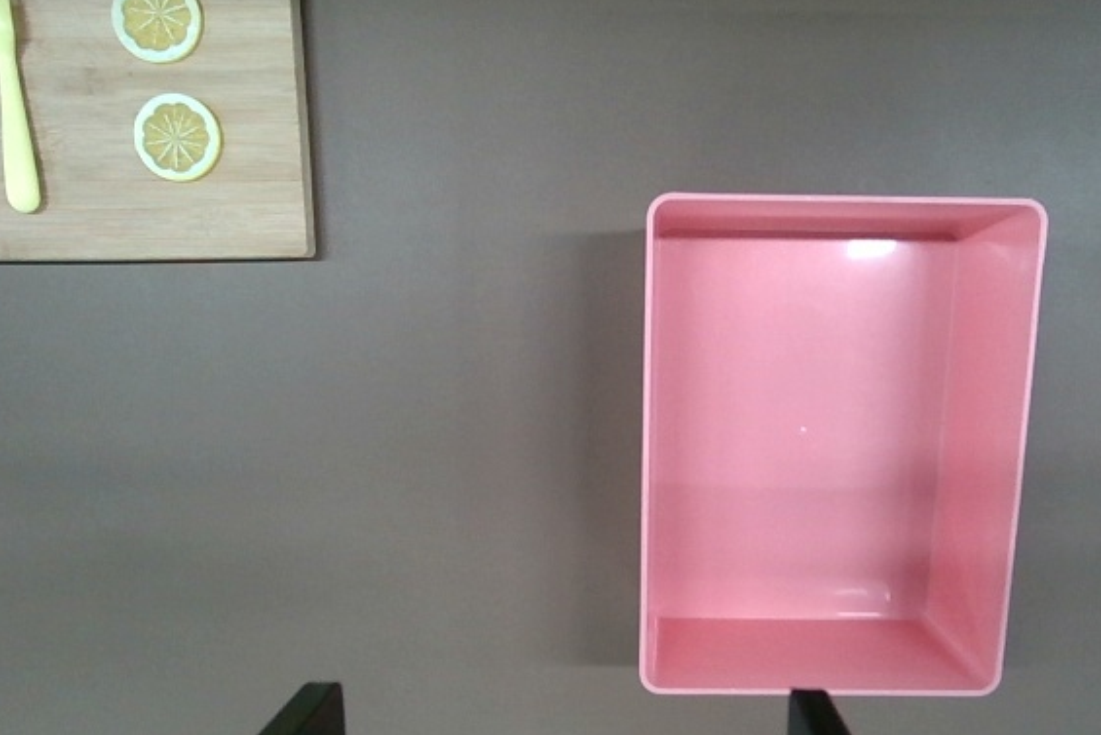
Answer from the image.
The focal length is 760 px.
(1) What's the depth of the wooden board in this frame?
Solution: 53.7 cm.
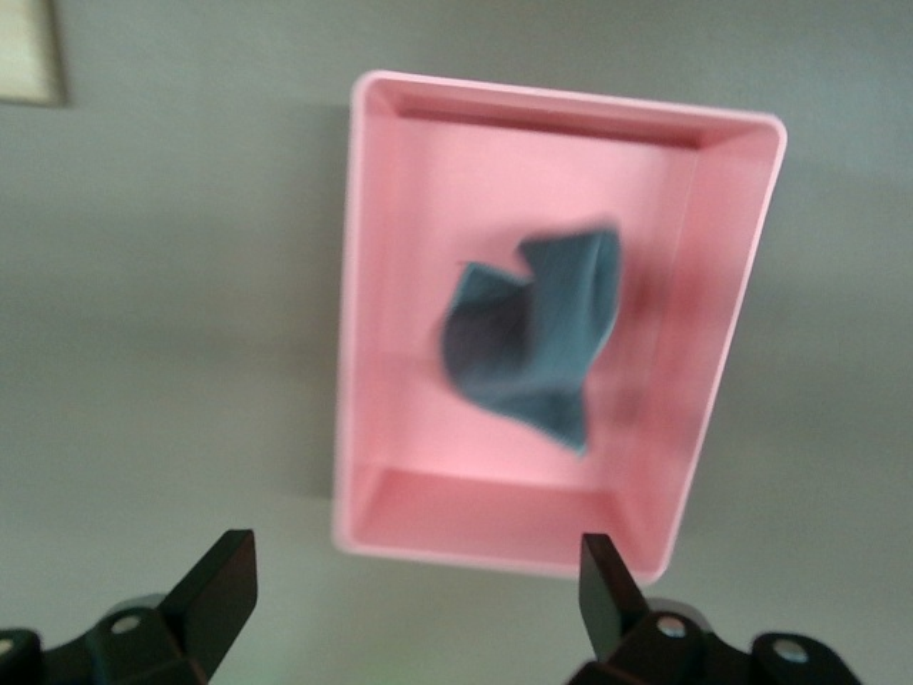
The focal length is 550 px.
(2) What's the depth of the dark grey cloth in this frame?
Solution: 38.1 cm.
